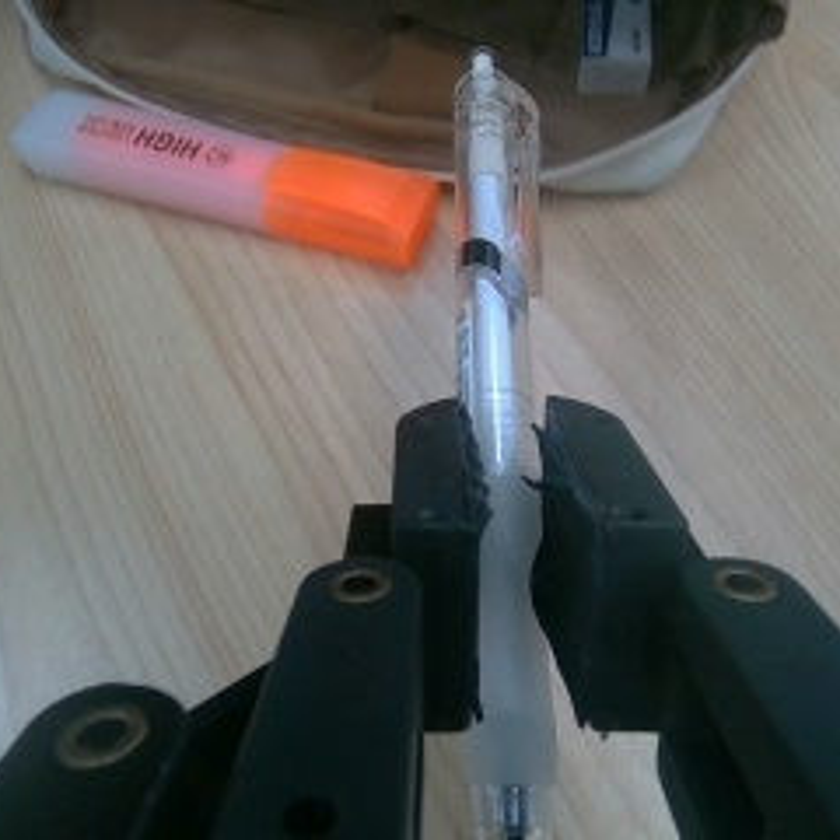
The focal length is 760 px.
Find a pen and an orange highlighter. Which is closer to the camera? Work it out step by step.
Pen: at (495, 131), depth ≈ 13.0 cm
Orange highlighter: at (348, 204), depth ≈ 18.5 cm
Compare the depths: 13.0 < 18.5
Answer: pen
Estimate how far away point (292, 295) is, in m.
0.192
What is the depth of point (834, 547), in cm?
15.3
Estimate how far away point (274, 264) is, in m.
0.196
